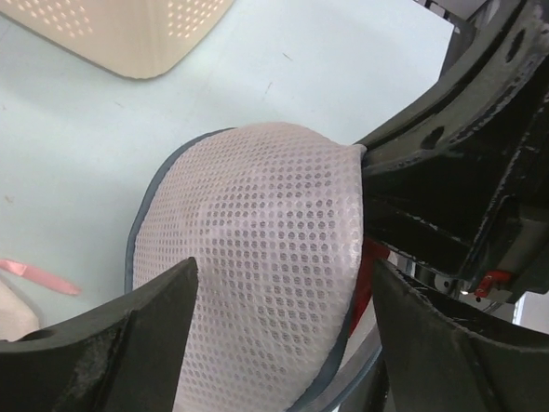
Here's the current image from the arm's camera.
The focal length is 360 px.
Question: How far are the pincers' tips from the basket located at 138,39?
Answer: approx. 23.5 centimetres

